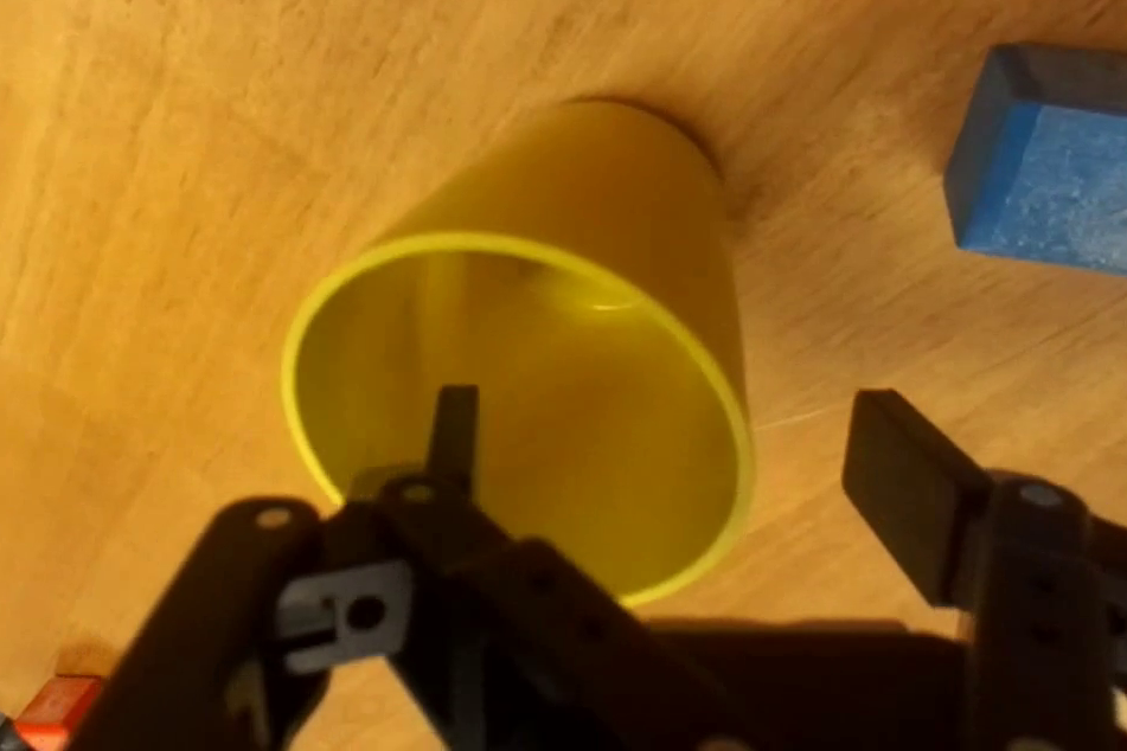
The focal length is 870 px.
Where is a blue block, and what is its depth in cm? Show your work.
Pixel: (1103, 183)
Opposite edges: (1080, 268), (1115, 52)
Apparent span = sqrt((1115 - 1080)^2 + (268 - 52)^2) = 219 px
Real span ≈ 3.8 cm
Depth = focal length * real span / apparent span = 870 * 3.8 / 219 = 15.1 cm
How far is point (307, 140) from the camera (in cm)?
21.6
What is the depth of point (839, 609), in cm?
25.5
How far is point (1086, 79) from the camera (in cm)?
14.4
